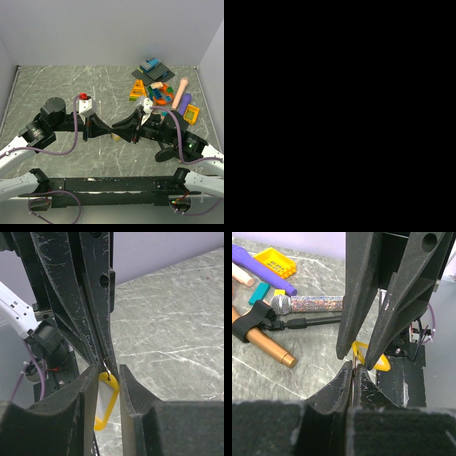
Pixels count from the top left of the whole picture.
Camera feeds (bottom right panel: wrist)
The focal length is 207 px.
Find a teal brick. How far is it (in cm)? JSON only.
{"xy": [259, 292], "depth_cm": 53.5}
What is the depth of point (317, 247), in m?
0.700
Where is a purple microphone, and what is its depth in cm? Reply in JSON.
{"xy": [260, 269], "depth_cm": 55.6}
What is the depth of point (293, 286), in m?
0.588
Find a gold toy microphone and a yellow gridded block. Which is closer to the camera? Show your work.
Gold toy microphone: pixel (253, 334), depth: about 44.4 cm
Yellow gridded block: pixel (275, 262), depth: about 60.0 cm
Depths: 44.4 < 60.0
Answer: gold toy microphone
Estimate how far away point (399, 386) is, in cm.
48.1
